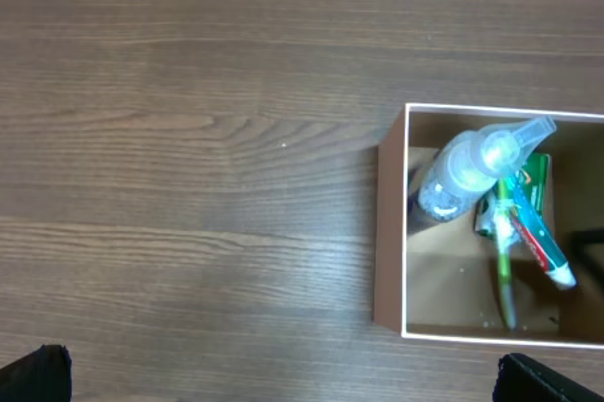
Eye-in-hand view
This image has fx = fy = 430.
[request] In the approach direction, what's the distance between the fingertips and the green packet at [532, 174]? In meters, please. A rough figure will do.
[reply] 0.32 meters.
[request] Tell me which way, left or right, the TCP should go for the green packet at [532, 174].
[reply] Right.
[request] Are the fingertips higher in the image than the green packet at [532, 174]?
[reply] No.
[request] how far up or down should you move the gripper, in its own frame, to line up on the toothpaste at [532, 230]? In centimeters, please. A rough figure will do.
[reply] 11 centimeters down.
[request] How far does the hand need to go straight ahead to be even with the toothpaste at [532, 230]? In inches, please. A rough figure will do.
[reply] 11 inches.
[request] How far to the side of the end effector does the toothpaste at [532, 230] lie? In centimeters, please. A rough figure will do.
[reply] 22 centimeters right.
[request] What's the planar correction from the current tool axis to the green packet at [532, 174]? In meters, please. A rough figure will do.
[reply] 0.24 meters right / 0.08 meters down.
